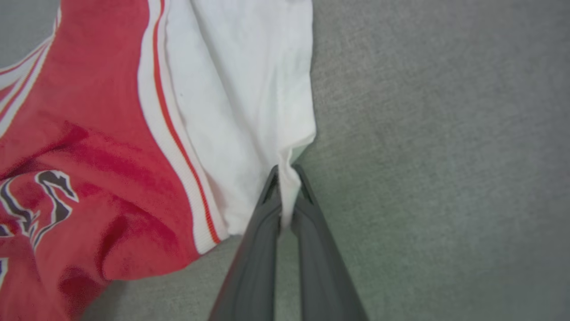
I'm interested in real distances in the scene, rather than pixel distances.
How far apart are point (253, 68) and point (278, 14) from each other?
0.033 meters

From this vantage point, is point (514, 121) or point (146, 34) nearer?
point (514, 121)

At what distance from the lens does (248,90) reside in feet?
0.387

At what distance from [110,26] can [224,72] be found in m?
0.082

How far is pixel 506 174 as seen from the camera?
0.318 ft

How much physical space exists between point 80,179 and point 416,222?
0.186 meters

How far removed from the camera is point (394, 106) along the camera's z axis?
0.109 metres

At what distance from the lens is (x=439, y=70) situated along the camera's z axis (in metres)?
0.108

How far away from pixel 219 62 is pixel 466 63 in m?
0.128

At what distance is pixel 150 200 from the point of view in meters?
0.117

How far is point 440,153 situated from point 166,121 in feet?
0.457

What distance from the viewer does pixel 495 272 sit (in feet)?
0.316

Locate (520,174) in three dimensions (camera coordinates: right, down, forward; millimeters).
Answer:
(110, 8, 96)

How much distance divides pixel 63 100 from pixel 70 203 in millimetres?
62

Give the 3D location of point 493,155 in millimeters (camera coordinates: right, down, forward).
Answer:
(99, -1, 99)

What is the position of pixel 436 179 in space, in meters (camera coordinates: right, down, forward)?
(0.073, 0.011, 0.102)

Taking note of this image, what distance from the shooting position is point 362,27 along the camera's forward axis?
117 millimetres

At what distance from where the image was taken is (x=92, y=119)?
12.1cm

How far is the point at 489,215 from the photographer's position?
97 mm

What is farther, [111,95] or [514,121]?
[111,95]
